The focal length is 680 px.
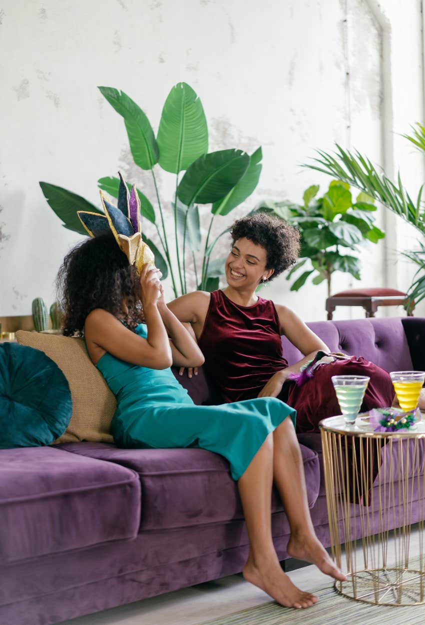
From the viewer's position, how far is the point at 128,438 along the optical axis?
1.96 m

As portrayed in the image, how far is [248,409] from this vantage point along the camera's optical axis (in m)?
1.88

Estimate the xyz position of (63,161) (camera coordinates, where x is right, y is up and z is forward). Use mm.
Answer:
(-922, 932, 4223)

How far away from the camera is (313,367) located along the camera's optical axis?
235 cm

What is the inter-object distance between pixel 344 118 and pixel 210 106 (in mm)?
1389

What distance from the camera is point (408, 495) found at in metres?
2.36

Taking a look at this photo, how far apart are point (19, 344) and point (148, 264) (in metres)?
0.47

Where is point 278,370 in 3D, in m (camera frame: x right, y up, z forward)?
(0.24, -0.21, 2.51)

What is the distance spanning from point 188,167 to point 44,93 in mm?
1047

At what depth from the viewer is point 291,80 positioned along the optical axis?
210 inches

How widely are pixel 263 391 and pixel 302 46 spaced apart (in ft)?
12.8

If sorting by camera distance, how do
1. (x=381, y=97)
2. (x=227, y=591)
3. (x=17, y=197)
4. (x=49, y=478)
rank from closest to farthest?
(x=49, y=478) < (x=227, y=591) < (x=17, y=197) < (x=381, y=97)

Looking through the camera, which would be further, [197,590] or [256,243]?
[256,243]

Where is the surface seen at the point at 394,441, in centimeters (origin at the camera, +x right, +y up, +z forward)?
(59, -42, 222)

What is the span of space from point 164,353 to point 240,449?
41cm

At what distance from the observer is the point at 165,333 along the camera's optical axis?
2.08 m

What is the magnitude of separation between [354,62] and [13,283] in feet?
11.5

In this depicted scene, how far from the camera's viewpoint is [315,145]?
5512mm

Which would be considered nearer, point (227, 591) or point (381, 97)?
point (227, 591)

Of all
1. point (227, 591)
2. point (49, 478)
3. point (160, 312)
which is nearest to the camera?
point (49, 478)

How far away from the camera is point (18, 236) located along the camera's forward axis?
4062mm

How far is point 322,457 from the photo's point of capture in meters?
2.01
